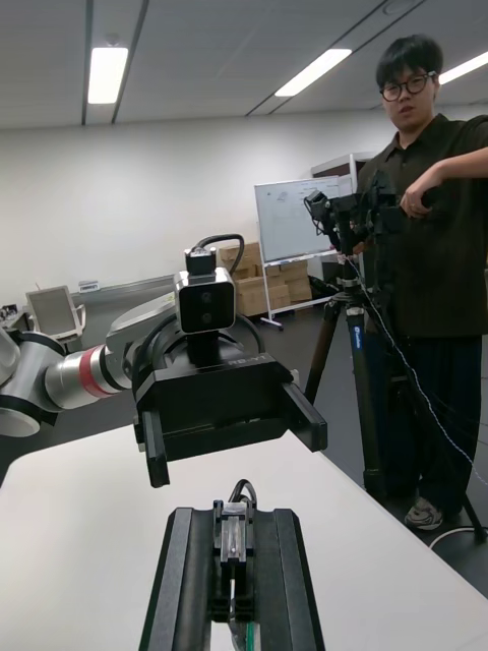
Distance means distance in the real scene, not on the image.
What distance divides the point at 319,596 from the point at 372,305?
67.6 centimetres

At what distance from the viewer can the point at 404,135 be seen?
1.264 m

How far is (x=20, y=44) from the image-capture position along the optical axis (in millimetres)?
2909

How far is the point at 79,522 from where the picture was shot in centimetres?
79.2

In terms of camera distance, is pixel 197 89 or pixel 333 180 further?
pixel 333 180

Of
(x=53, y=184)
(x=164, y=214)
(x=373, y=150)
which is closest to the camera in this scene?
(x=53, y=184)

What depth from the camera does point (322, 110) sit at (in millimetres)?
5630

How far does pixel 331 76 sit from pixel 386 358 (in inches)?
182.32

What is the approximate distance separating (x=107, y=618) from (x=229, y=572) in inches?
25.17

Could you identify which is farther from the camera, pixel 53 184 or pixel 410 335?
pixel 53 184

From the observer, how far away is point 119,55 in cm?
322.7

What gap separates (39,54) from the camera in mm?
3075

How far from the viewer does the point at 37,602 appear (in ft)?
2.031

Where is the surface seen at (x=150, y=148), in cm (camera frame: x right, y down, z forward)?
(-108.5, -221.9, 493.8)

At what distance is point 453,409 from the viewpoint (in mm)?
1412

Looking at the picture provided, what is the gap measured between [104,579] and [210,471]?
0.310 m

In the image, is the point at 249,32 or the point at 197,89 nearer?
the point at 249,32

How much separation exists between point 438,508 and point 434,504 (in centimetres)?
2.0

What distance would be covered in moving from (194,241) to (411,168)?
4206 mm

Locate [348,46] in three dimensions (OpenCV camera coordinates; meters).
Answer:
(1.059, -2.704, 3.810)

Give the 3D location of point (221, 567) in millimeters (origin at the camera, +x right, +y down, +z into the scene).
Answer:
(-4, 52, 86)

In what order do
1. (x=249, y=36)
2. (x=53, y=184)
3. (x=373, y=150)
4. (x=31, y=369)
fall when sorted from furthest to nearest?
(x=373, y=150) > (x=53, y=184) > (x=249, y=36) > (x=31, y=369)

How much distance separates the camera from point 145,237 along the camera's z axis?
5.056 meters
